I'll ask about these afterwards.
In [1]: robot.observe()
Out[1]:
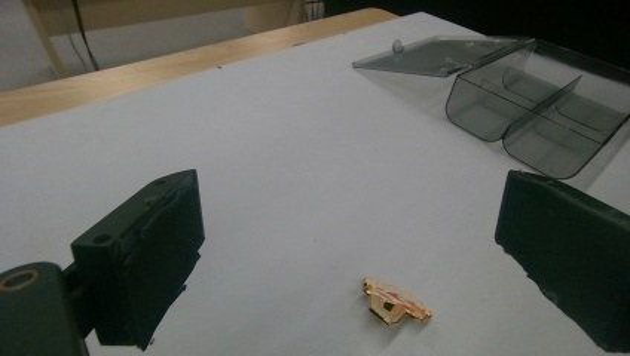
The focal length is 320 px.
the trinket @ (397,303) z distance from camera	170 mm
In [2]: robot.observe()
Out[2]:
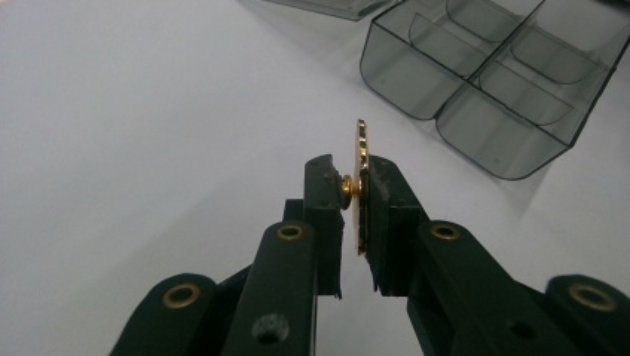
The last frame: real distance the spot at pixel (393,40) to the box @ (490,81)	101 mm
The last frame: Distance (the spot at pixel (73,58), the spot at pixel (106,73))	25 mm
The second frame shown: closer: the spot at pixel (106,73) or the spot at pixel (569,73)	The spot at pixel (106,73)
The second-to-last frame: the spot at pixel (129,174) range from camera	230 mm
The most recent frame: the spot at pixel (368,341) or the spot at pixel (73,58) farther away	The spot at pixel (73,58)
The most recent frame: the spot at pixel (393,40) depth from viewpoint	180 mm
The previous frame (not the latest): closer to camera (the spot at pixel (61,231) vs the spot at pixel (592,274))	The spot at pixel (592,274)
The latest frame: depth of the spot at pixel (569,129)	168 mm
